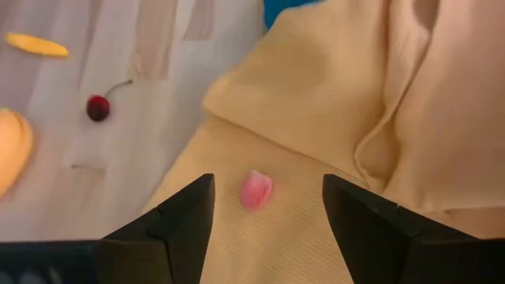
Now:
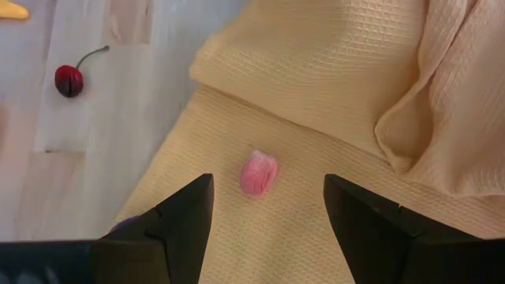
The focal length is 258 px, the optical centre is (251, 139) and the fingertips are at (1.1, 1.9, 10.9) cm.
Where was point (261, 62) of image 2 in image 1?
[261, 98]
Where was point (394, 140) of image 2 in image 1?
[371, 164]
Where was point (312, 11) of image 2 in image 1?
[302, 59]
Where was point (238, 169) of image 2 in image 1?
[239, 186]
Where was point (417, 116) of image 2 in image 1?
[387, 145]
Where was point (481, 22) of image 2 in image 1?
[428, 73]
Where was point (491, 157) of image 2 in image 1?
[444, 178]
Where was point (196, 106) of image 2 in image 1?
[204, 132]
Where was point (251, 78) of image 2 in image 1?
[252, 111]
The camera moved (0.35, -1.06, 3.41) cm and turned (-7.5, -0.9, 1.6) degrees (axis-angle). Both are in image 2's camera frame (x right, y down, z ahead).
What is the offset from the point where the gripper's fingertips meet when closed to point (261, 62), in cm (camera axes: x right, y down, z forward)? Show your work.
Same point in image 1: (261, 98)
Lens distortion: small
Without the rotation = (261, 98) rotated by (7.5, 0.9, -1.6) degrees = (264, 62)
Parallax in x = 264 − 261 = 3 px, too small to triangulate
Depth by eye ≈ 16.3 cm
Right of the camera = (x − centre x) × depth ÷ focal length = (261 − 251) × 16.3 ÷ 258 = 0.6 cm
Down from the camera = (y − centre y) × depth ÷ focal length = (62 − 139) × 16.3 ÷ 258 = -4.9 cm
From the fingertips = (right, down, depth) − fingertips = (0.6, -4.9, 16.3) − (1.1, 1.9, 10.9) = (-0.5, -6.8, 5.4) cm
Between the fingers? no
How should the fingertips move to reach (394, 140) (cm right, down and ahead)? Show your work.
Same point in image 1: (371, 164)
Lens distortion: small
Without the rotation = (371, 164) rotated by (7.5, 0.9, -1.6) degrees = (376, 127)
Parallax in x = 376 − 394 = -18 px
Pixels from centre = 376 − 251 = 125 px
Depth = (focal length × move right − pixels from centre × move ahead) ÷ parallax = (258 × 0.35 − 125 × 3.41) ÷ (-18) = (90.3 − 426.25) ÷ (-18) = -335.95 ÷ (-18) = 18.7 cm
Right of the camera = (x − centre x) × depth ÷ focal length = (394 − 251) × 18.7 ÷ 258 = 10.4 cm
Down from the camera = (y − centre y) × depth ÷ focal length = (140 − 139) × 18.7 ÷ 258 = 0.1 cm
From the fingertips = (right, down, depth) − fingertips = (10.4, 0.1, 18.7) − (1.1, 1.9, 10.9) = (9.3, -1.8, 7.8) cm
Between the fingers? no
